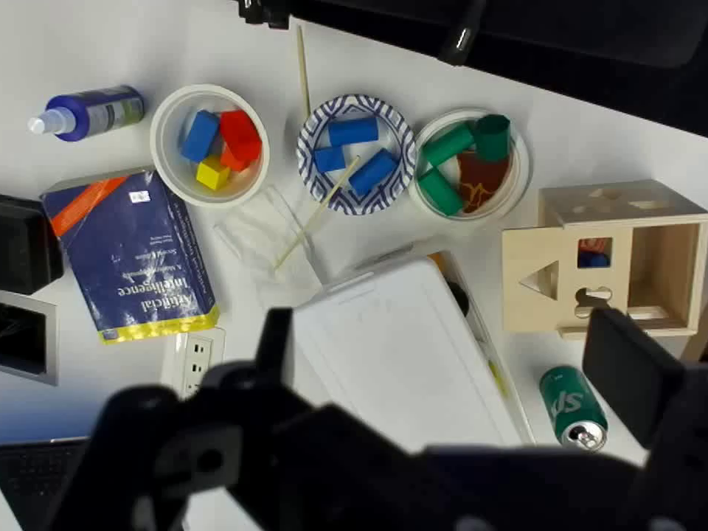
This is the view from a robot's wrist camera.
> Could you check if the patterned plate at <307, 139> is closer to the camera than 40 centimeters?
no
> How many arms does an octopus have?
Eight arms
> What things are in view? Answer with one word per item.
Blocks, bowls, book, bottle, can, sticks, box, laptop, outlet
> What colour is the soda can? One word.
Green
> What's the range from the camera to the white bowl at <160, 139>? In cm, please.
approximately 68.5 centimeters
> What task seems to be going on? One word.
Sorting
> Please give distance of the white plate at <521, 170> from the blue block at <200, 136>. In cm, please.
approximately 40.3 centimeters
